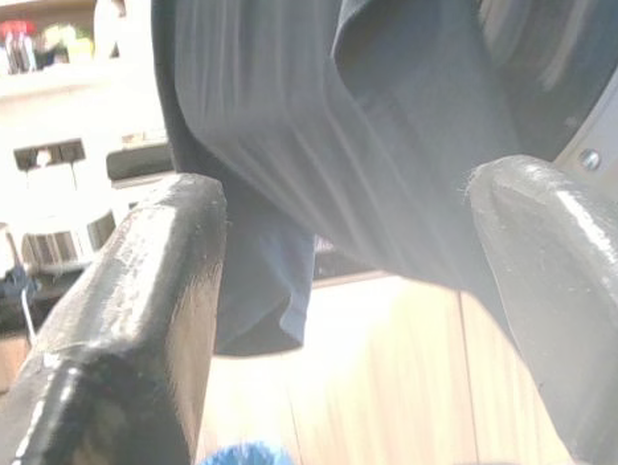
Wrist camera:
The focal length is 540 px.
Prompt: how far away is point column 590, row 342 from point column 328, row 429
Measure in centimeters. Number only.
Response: 95.4

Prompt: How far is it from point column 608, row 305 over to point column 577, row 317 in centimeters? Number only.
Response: 0.7

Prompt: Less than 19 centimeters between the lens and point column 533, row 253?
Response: Yep

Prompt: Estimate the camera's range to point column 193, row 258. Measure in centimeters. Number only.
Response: 6.9

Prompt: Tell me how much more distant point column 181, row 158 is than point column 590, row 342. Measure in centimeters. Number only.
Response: 34.6

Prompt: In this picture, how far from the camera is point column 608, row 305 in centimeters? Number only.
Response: 6.1

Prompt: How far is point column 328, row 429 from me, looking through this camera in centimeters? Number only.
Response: 95.9

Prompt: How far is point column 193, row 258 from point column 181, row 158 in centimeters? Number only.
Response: 35.7

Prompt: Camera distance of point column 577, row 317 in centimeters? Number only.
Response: 6.7

